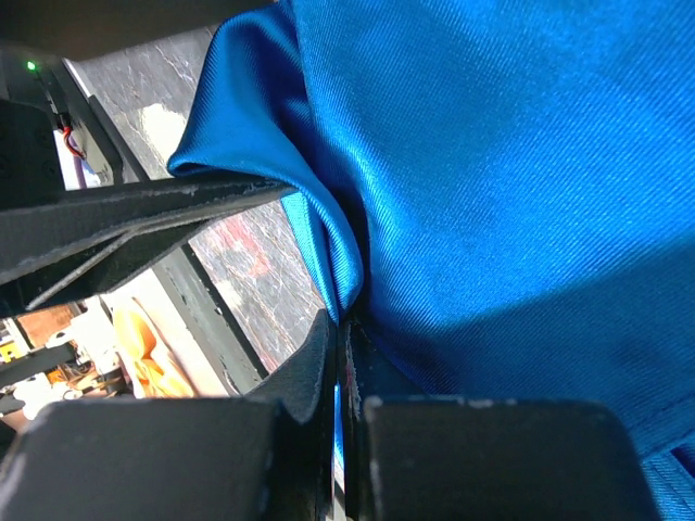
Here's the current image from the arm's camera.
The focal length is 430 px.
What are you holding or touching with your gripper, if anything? Shiny blue fabric
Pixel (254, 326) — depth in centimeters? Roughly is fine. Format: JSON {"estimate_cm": 25}
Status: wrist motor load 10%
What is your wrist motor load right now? My wrist motor load is 10%.
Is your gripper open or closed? Closed, or nearly so
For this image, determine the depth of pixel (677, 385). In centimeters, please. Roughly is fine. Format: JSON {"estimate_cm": 7}
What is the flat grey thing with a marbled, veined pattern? A tabletop or similar surface
